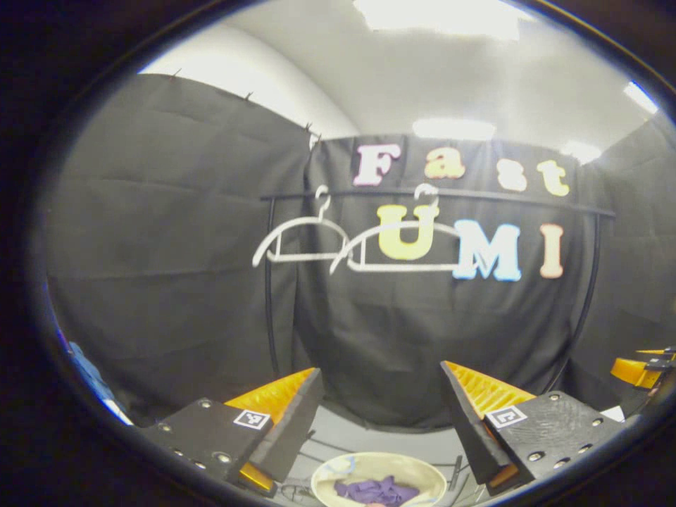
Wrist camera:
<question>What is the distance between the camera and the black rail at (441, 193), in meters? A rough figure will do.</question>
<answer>Approximately 0.41 meters.</answer>
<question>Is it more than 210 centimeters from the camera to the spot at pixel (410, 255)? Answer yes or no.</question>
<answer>No</answer>
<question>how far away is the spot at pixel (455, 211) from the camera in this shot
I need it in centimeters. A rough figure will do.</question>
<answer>Its depth is about 97 centimeters.</answer>
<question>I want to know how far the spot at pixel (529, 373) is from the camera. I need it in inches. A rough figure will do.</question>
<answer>That's 24 inches.</answer>
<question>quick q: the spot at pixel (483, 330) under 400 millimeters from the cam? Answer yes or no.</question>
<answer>No</answer>
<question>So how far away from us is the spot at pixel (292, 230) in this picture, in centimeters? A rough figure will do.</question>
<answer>I'd estimate 132 centimeters.</answer>
